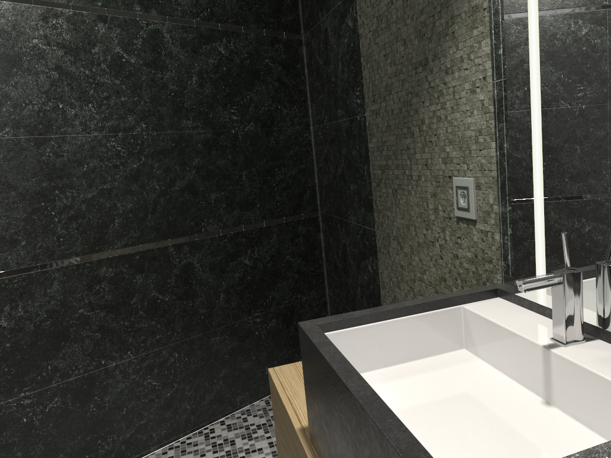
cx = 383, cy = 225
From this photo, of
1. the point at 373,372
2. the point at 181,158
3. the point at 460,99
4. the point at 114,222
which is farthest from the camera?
the point at 181,158

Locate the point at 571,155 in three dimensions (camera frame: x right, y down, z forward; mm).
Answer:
(414, -154, 1147)

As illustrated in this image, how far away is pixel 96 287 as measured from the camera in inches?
96.5

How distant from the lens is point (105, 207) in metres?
2.47

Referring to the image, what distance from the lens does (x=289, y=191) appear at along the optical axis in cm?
327

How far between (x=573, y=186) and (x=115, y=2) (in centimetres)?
234

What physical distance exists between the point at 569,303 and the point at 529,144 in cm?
40

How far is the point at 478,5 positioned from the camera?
4.84 ft

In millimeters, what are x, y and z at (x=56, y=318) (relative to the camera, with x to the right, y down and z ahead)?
(-1464, 417, 2335)

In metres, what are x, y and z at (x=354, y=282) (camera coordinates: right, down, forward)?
(-0.17, 0.32, 2.95)

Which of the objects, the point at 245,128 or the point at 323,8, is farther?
the point at 245,128

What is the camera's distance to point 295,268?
334cm

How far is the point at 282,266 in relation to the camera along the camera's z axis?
3259 mm

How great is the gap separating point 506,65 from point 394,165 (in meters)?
0.92

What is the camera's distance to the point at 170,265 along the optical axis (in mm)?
2718

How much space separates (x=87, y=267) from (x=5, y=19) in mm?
1091

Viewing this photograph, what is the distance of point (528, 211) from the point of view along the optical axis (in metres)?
1.31

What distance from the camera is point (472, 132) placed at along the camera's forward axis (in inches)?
62.6

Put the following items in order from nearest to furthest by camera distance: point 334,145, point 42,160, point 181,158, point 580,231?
1. point 580,231
2. point 42,160
3. point 181,158
4. point 334,145

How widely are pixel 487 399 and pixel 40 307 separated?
6.78ft

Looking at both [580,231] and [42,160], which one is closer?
[580,231]

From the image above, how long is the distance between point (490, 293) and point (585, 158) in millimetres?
515

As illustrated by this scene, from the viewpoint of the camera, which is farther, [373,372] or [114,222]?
[114,222]
